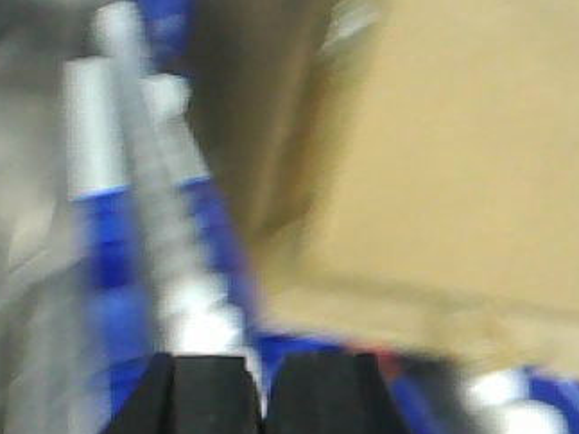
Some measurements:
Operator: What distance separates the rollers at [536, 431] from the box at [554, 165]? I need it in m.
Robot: The distance is about 0.117 m.
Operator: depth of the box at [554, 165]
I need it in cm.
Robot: The box at [554, 165] sits about 41.1 cm away.
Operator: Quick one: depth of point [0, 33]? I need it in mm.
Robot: 282 mm or so.
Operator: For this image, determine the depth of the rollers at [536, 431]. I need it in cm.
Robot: Roughly 39.6 cm.
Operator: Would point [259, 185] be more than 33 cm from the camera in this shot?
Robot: Yes.
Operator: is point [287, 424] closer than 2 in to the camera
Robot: No.
